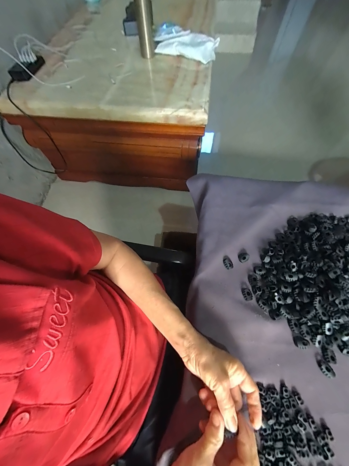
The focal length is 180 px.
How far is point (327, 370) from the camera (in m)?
0.287
